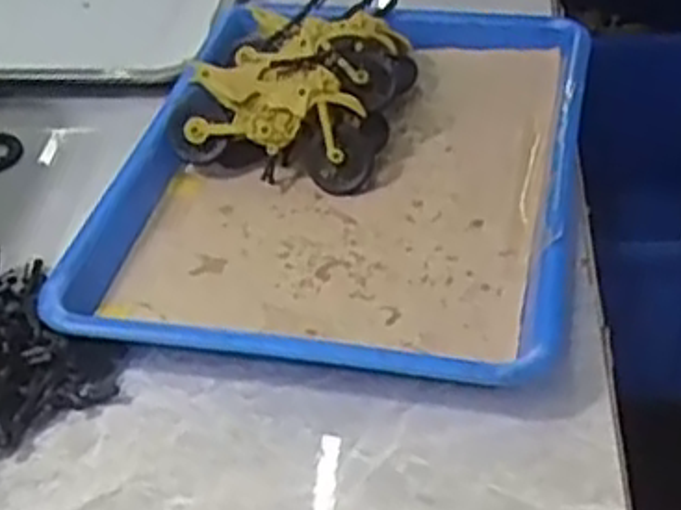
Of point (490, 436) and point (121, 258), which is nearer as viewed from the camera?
point (490, 436)

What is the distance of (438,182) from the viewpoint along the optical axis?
24.12 inches

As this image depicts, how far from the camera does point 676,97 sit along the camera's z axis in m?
1.348

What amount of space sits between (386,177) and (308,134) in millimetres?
52

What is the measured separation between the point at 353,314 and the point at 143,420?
116 millimetres

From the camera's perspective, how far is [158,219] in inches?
23.61

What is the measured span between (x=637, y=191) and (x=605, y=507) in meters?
1.009

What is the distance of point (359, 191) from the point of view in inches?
24.29

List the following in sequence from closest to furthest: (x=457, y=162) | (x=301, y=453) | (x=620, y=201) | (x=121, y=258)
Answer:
(x=301, y=453) → (x=121, y=258) → (x=457, y=162) → (x=620, y=201)

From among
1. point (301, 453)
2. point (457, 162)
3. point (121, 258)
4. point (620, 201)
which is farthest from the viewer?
point (620, 201)

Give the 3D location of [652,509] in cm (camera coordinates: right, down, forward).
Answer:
(39.3, 32.0, 134.2)

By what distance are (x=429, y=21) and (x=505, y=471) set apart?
1.193 feet

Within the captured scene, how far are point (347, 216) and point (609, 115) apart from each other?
2.788ft

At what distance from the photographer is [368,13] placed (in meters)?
0.699

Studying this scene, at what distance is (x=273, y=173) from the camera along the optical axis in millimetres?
627

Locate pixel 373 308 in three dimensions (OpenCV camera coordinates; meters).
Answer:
(0.017, 0.027, 0.540)

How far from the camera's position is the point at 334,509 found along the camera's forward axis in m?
0.448

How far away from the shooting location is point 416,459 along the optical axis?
1.528ft

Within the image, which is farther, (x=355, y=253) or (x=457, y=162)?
(x=457, y=162)

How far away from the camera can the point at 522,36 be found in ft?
2.342

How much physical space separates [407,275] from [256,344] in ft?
0.326

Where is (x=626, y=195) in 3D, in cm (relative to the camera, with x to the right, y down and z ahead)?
(37.5, -7.8, 139.5)
